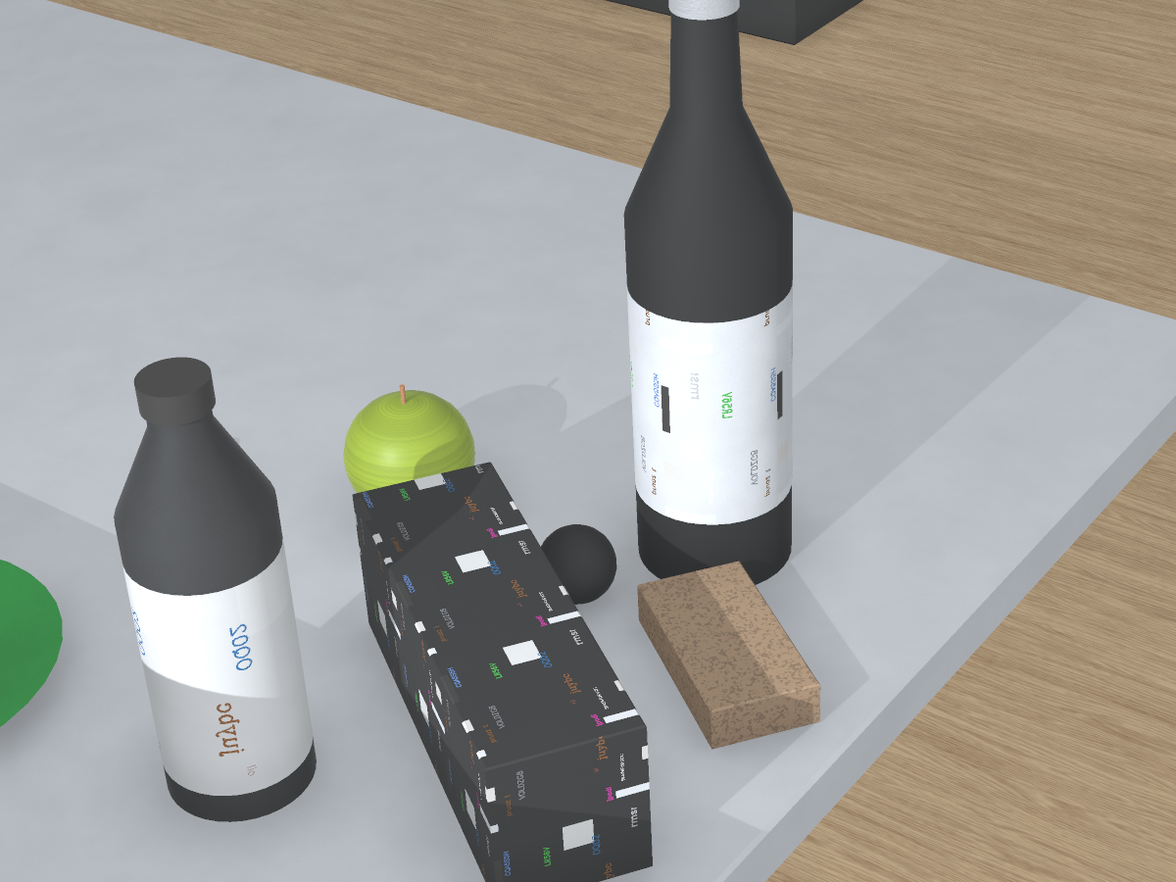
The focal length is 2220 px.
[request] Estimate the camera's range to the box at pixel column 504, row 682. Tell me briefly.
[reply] Approximately 35.4 inches.
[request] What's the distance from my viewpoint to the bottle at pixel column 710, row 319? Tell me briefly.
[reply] 38.8 inches.
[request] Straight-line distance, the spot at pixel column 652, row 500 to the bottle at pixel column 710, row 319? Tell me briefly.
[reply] Around 4.4 inches, point to point.
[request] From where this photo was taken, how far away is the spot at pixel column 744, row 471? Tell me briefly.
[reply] Estimated at 40.7 inches.
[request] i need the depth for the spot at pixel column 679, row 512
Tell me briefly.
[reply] It's 41.3 inches away.
